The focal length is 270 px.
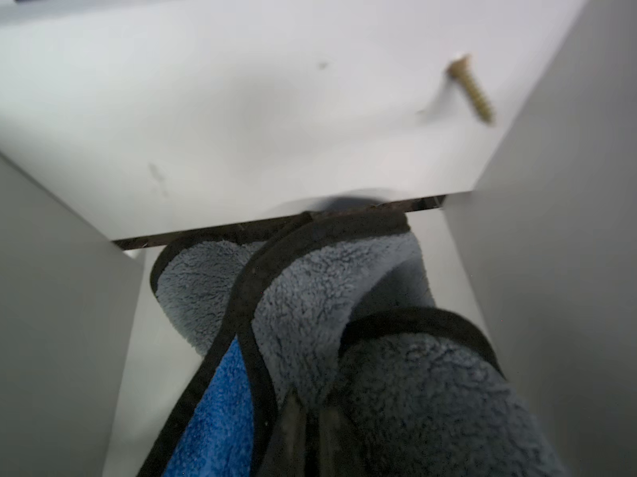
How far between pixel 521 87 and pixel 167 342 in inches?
6.90

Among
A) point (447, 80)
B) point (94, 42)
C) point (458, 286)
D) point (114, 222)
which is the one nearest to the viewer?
point (94, 42)

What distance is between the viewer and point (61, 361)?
3.85 inches

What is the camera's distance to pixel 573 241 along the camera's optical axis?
8.4 centimetres

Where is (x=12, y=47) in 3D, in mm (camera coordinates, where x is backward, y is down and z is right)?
(-61, -42, -72)

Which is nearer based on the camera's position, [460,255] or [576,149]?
[576,149]

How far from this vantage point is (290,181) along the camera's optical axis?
106mm

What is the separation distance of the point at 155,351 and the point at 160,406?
0.94 inches

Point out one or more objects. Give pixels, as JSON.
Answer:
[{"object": "cloth", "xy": [315, 298]}]

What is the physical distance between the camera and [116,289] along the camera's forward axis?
0.128 metres

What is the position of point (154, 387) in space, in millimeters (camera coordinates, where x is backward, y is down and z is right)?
(-123, 67, -79)

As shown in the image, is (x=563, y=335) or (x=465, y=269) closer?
(x=563, y=335)

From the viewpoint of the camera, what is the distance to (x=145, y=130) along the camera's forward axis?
0.266ft

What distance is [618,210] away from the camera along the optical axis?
7.1 cm

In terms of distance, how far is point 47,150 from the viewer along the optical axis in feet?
0.269

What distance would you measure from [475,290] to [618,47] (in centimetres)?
9.5

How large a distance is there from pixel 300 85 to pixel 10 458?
0.140m

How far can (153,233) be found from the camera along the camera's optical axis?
122 mm
